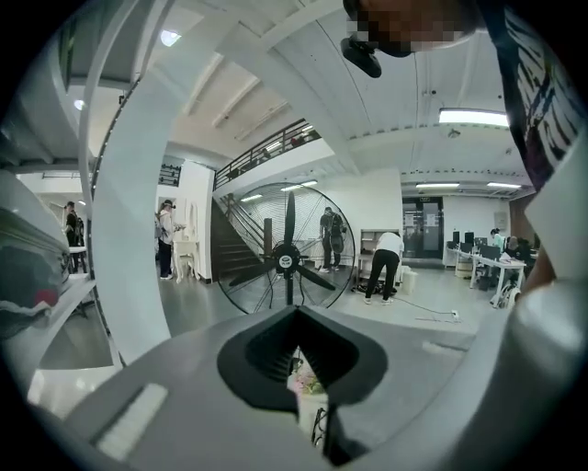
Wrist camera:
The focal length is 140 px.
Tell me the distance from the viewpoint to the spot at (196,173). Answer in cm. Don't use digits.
two hundred fifty-seven centimetres

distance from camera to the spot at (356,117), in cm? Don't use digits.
one hundred fifty-two centimetres

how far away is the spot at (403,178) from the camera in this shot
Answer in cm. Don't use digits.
three hundred ten centimetres

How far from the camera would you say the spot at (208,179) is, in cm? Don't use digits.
two hundred twelve centimetres

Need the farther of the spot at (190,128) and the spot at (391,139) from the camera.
the spot at (190,128)

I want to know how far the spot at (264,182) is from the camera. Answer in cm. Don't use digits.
three hundred sixty-eight centimetres

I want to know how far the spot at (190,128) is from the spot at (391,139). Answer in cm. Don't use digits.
six hundred ninety centimetres

